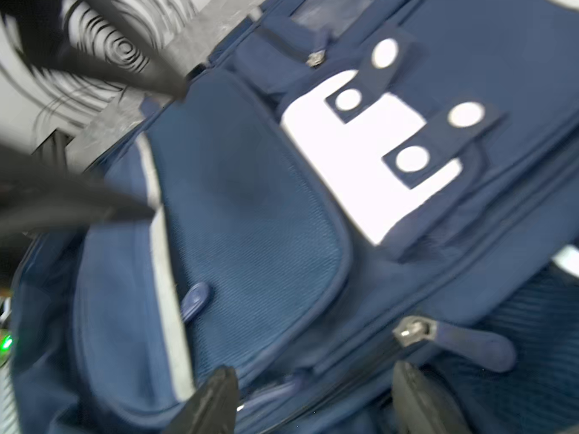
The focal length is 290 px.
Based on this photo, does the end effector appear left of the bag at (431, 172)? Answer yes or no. yes
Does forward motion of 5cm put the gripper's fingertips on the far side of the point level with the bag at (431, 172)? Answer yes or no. no
